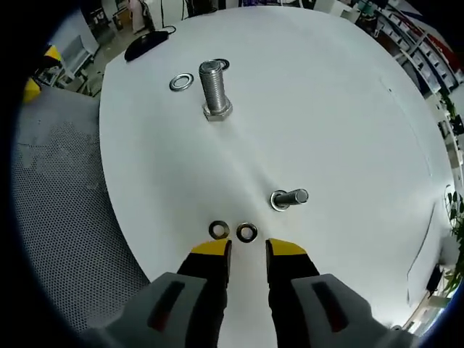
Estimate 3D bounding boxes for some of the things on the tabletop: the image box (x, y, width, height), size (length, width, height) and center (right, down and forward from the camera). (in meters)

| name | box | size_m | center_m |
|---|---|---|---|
| silver metal bolt | [270, 188, 39, 23] | [0.018, 0.015, 0.062] | [0.041, 0.019, 0.111] |
| silver metal bolt | [199, 60, 33, 61] | [0.030, 0.022, 0.068] | [-0.017, -0.073, 0.131] |

